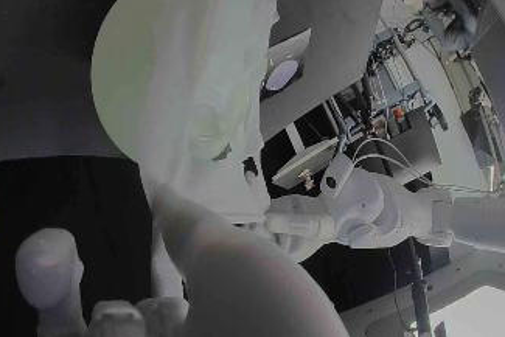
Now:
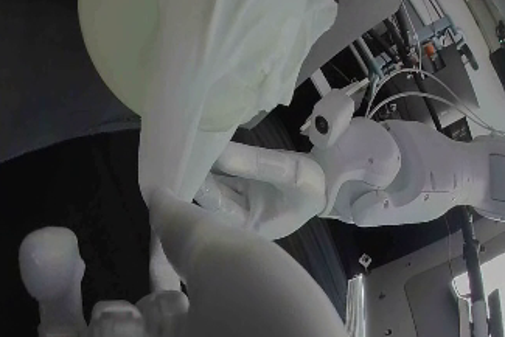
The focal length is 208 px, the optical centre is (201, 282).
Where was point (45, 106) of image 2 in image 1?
[52, 124]
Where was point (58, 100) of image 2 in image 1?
[62, 122]
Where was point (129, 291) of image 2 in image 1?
hidden
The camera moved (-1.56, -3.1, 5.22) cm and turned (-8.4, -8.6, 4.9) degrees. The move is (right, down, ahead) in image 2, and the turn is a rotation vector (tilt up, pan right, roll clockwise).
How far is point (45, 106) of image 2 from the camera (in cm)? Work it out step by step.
In image 1: (52, 124)
Lens distortion: too large to triangulate
Depth by eye ≈ 15.8 cm
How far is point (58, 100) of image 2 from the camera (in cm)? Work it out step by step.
In image 1: (62, 122)
Lens distortion: too large to triangulate
Depth by eye ≈ 16.3 cm
